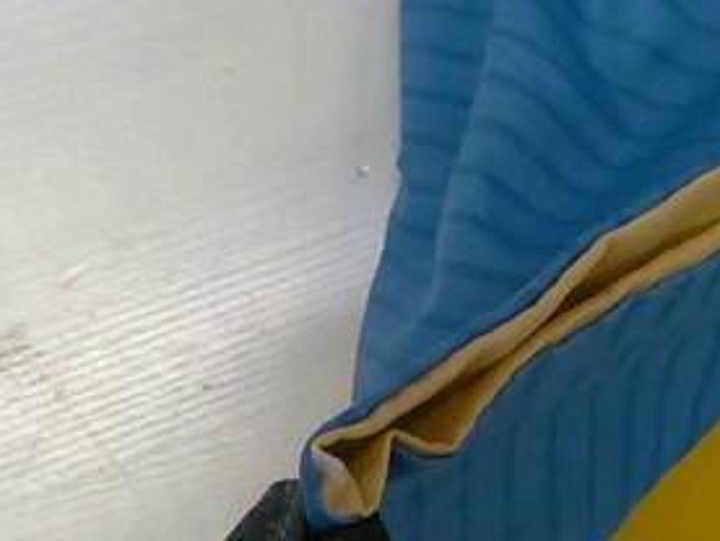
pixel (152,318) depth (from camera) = 27 cm.
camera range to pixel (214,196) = 27 cm.
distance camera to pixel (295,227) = 27 cm.
